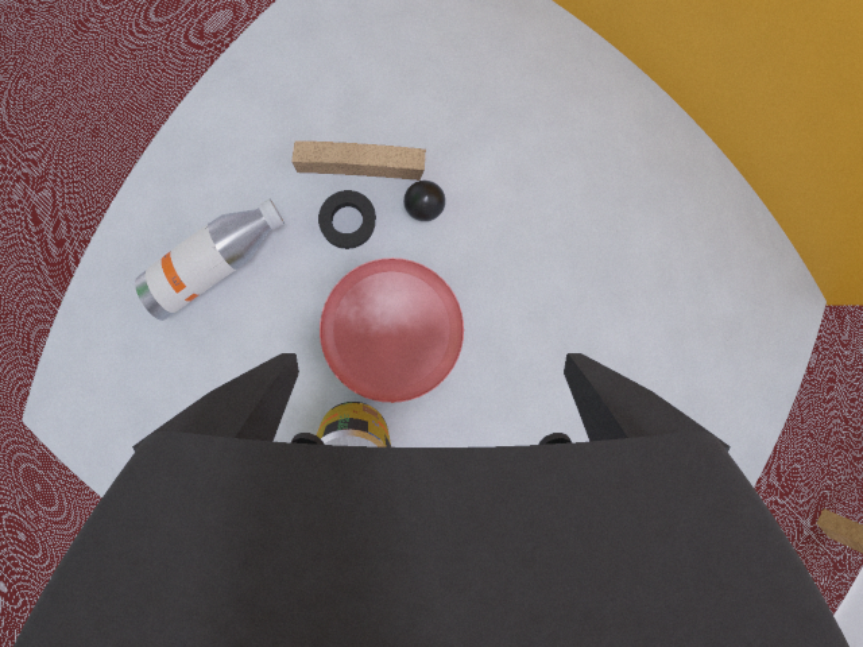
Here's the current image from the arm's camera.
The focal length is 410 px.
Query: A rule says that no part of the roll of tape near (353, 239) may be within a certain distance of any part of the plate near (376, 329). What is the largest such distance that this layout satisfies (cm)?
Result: 2.0
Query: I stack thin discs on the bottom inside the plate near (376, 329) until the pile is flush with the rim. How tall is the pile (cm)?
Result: 1.0
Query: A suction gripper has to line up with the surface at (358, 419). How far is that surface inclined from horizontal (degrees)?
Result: 90
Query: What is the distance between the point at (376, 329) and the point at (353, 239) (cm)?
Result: 9.5
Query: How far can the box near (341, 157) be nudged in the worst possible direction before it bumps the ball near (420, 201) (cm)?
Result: 0.7
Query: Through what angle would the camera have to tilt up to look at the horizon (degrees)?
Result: 81
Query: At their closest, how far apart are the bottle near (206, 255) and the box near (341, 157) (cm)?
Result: 4.1
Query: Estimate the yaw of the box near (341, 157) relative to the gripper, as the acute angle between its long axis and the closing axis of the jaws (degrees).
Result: 3
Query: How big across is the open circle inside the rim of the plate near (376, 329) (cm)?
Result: 14.5
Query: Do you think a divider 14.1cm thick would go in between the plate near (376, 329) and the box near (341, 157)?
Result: No.
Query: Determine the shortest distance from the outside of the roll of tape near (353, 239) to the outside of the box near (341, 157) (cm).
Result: 2.2
